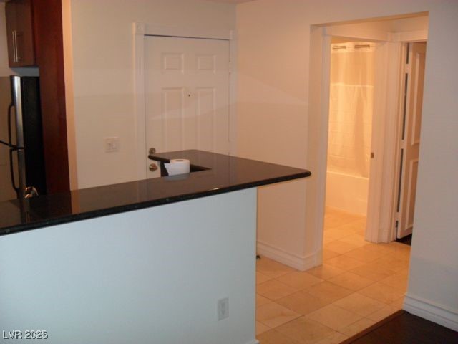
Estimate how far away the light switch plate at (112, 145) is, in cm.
372.1
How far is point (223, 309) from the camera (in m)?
2.52
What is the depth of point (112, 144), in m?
3.71
